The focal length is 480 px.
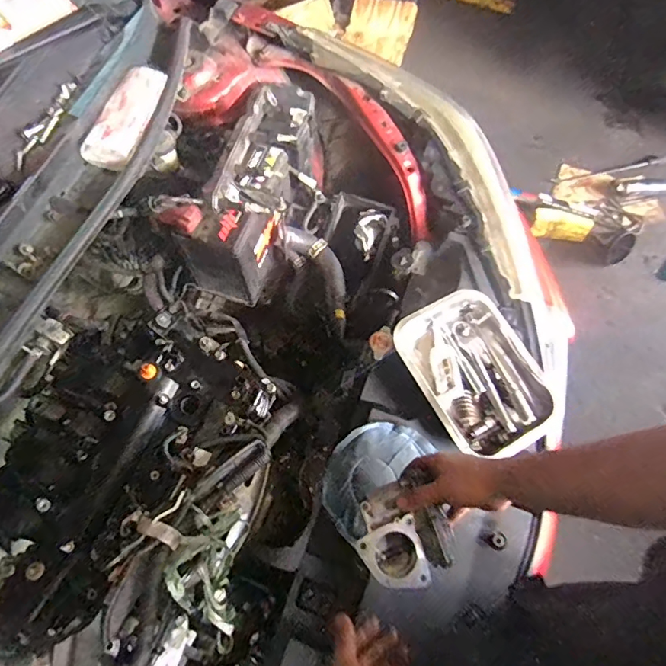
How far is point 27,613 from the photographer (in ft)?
1.961

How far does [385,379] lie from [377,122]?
0.508 metres

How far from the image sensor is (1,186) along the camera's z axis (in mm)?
661

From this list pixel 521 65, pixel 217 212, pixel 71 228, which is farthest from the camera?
pixel 521 65

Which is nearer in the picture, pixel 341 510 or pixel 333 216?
pixel 341 510

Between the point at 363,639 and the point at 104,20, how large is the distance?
40.10 inches

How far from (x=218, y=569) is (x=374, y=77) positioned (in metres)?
0.901

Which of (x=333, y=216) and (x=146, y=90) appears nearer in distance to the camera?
(x=146, y=90)

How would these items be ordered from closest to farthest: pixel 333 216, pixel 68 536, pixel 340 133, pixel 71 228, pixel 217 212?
pixel 68 536, pixel 71 228, pixel 217 212, pixel 333 216, pixel 340 133

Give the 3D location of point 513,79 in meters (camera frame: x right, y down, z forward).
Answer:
(0.935, -1.315, 2.475)

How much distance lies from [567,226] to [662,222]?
41.8cm

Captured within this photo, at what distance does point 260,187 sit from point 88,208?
0.913 feet

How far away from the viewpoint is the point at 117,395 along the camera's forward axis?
834 mm

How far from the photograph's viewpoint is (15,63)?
0.709m

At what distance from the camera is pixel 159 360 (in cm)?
73.3

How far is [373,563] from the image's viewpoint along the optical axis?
0.565 metres

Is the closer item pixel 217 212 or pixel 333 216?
pixel 217 212

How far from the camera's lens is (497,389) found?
0.755 metres

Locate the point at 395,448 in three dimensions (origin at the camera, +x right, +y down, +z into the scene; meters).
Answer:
(0.095, 0.175, 0.723)

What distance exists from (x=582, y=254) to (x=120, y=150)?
184.6cm

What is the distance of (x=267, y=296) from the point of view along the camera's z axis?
3.300 feet

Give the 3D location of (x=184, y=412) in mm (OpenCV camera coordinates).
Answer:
(-229, 123, 738)

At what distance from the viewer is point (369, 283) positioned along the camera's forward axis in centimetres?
89.1
